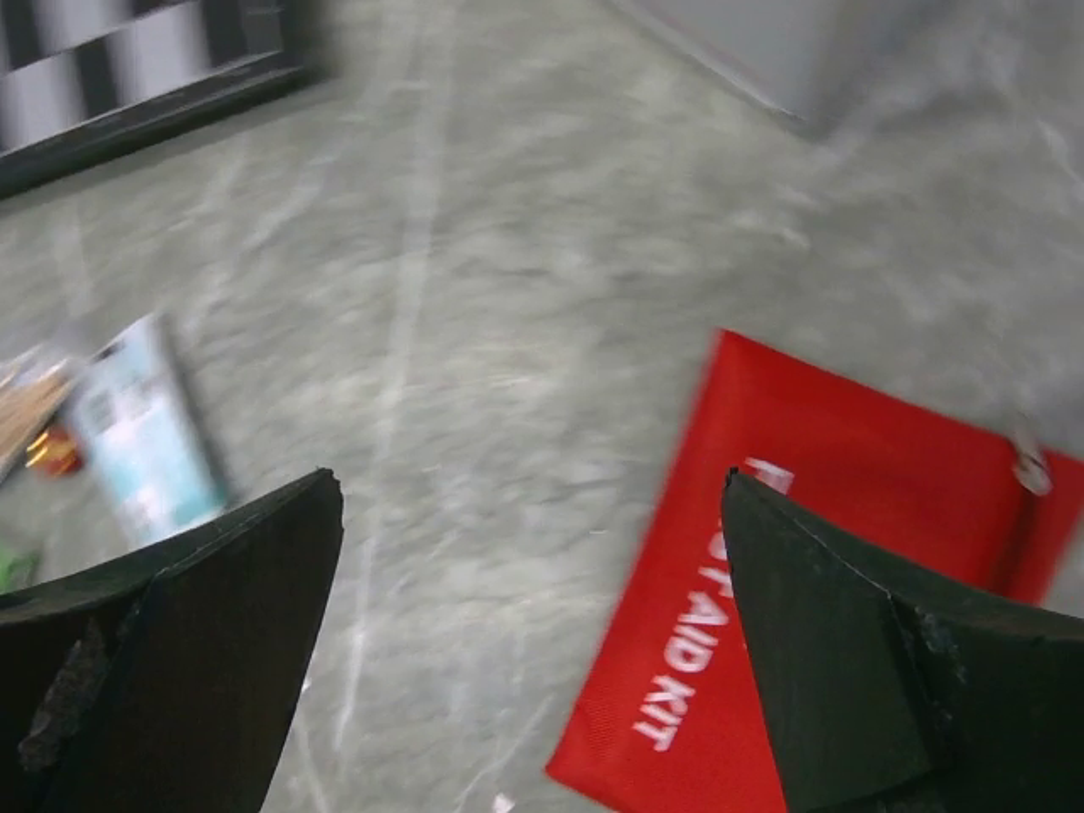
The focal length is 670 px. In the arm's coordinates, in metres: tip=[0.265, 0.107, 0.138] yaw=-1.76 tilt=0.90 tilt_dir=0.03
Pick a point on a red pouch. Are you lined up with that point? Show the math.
Red pouch: at (664, 732)
Going straight down, the gripper lands at: (628, 447)
Gap right in the image ≈ 0.017 m
Gap up in the image ≈ -0.108 m
Image right, in the arm's axes = (cos(yaw), sin(yaw)) = (cos(-1.76), sin(-1.76)) = (-0.188, -0.982)
Image up, in the arm's axes = (-sin(yaw), cos(yaw)) = (0.982, -0.188)
Move = gap right · image right + gap up · image up = 0.017 · (-0.188, -0.982) + (-0.108) · (0.982, -0.188) = (-0.109, 0.004) m
Goal = tip + move = (0.265, 0.107) + (-0.109, 0.004) = (0.156, 0.111) m
Length of the move = √((-0.109)² + 0.004²) = 0.109 m
Lined up (within 0.02 m)? 0.109 ≥ 0.02, so no
